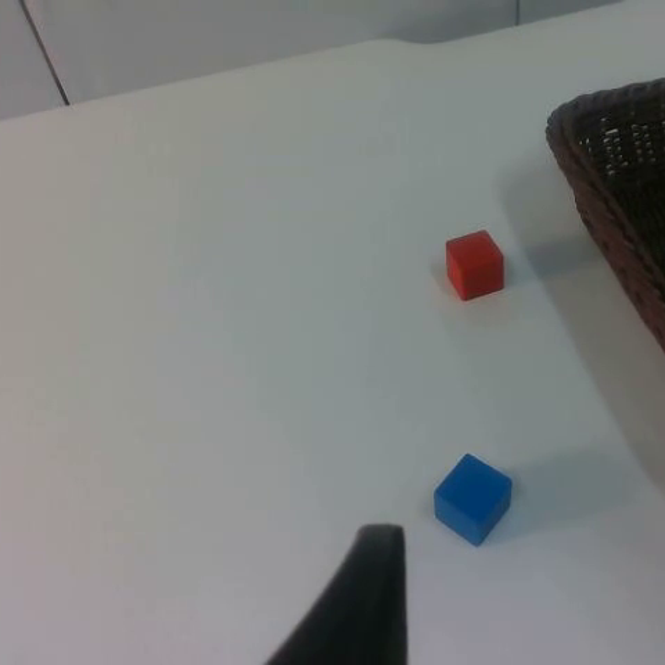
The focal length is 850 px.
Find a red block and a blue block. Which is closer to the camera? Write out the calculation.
Red block: at (473, 255), depth ~ 52.5 cm
Blue block: at (473, 498), depth ~ 41.8 cm
Comparison: 41.8 < 52.5
Closer: blue block
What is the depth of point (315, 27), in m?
0.72
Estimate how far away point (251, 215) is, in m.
0.60
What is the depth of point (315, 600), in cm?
41.7
